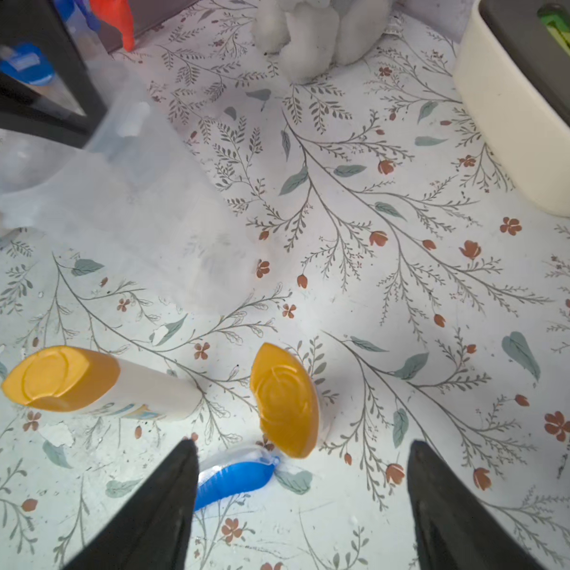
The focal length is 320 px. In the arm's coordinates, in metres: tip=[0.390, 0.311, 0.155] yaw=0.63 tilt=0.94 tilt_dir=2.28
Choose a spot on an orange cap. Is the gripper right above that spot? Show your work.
Orange cap: at (285, 400)
Going straight down, the gripper lands at: (326, 458)
Error right in the image ~ -0.009 m
Error up in the image ~ 0.019 m
Image right, in the arm's axes = (cos(yaw), sin(yaw)) = (cos(0.63), sin(0.63)) = (0.808, 0.589)
Image up, in the arm's axes = (-sin(yaw), cos(yaw)) = (-0.589, 0.808)
Move = error right * image right + error up * image up = -0.009 * (0.808, 0.589) + 0.019 * (-0.589, 0.808) = (-0.018, 0.010) m
Target = tip + move = (0.390, 0.311) + (-0.018, 0.010) = (0.372, 0.321) m
Distance to move = sqrt((-0.018)**2 + 0.010**2) = 0.021 m
Lined up (within 0.02 m)? 0.021 >= 0.02, so no
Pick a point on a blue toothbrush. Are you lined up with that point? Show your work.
Blue toothbrush: at (234, 476)
Going straight down, the gripper lands at: (326, 458)
Error right in the image ~ -0.058 m
Error up in the image ~ -0.010 m
Image right, in the arm's axes = (cos(yaw), sin(yaw)) = (cos(0.63), sin(0.63)) = (0.808, 0.589)
Image up, in the arm's axes = (-sin(yaw), cos(yaw)) = (-0.589, 0.808)
Move = error right * image right + error up * image up = -0.058 * (0.808, 0.589) + (-0.010) * (-0.589, 0.808) = (-0.041, -0.042) m
Target = tip + move = (0.390, 0.311) + (-0.041, -0.042) = (0.349, 0.269) m
Distance to move = sqrt((-0.041)**2 + (-0.042)**2) = 0.059 m
Lined up (within 0.02 m)? 0.059 >= 0.02, so no
